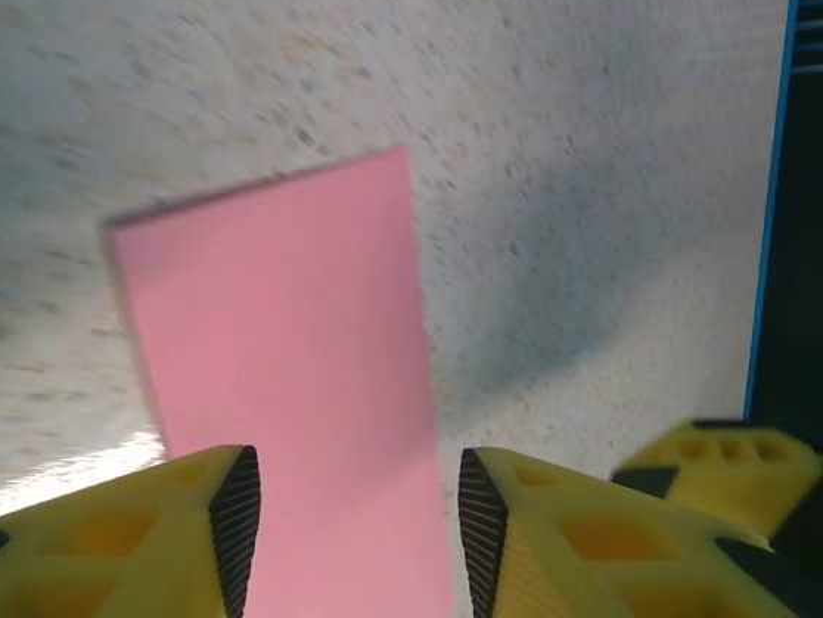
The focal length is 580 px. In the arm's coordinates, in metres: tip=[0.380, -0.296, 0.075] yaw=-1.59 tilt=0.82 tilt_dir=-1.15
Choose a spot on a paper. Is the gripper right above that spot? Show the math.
Paper: at (278, 338)
Going straight down, the gripper lands at: (178, 376)
Offset right in the picture ≈ 0.029 m
Offset up in the picture ≈ 0.004 m
Picture right, in the arm's axes = (cos(yaw), sin(yaw)) = (cos(-1.59), sin(-1.59)) = (-0.019, -1.000)
Picture up, in the arm's axes = (-sin(yaw), cos(yaw)) = (1.000, -0.019)
Move = offset right × picture right + offset up × picture up = 0.029 × (-0.019, -1.000) + 0.004 × (1.000, -0.019) = (0.003, -0.029) m
Target = tip + move = (0.380, -0.296) + (0.003, -0.029) = (0.383, -0.325) m
Length of the move = √(0.003² + (-0.029)²) = 0.029 m
Lined up (within 0.02 m)? 0.029 ≥ 0.02, so no
